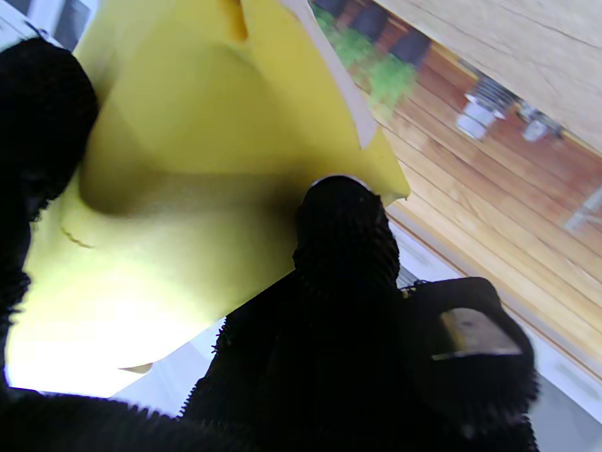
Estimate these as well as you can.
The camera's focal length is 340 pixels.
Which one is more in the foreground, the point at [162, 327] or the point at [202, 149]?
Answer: The point at [202, 149]
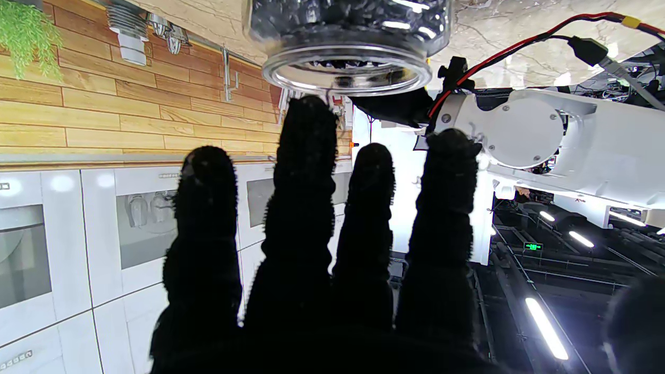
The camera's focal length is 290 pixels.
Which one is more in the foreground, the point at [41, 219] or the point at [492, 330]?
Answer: The point at [41, 219]
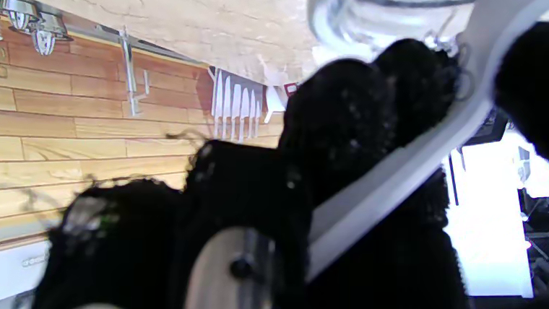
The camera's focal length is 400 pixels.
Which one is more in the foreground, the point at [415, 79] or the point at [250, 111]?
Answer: The point at [415, 79]
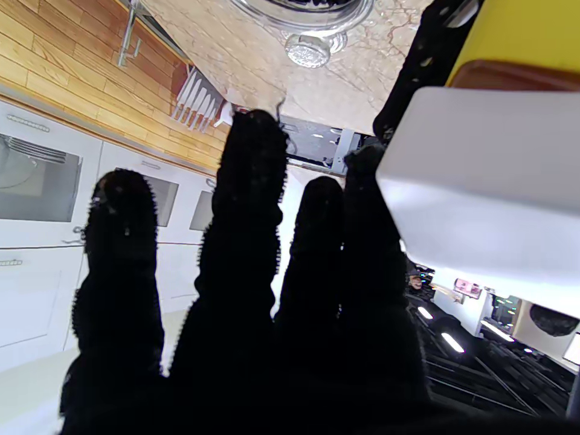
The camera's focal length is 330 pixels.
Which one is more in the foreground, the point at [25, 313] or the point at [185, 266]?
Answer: The point at [25, 313]
